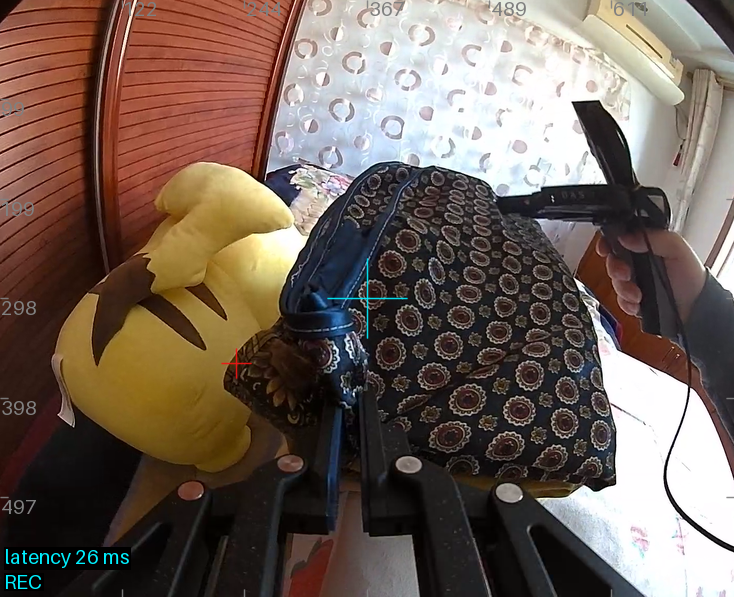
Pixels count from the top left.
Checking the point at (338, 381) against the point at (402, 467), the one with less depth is the point at (402, 467).
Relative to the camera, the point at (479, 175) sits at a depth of 182.1 centimetres.
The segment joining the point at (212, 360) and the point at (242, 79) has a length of 77.9 centimetres.
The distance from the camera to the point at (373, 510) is 6.5 centimetres.
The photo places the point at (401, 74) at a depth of 152.3 centimetres.
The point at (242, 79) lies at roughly 67.6 centimetres from the camera.
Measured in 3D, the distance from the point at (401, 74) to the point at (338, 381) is 194.7 centimetres.
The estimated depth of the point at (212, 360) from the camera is 29.5 centimetres.
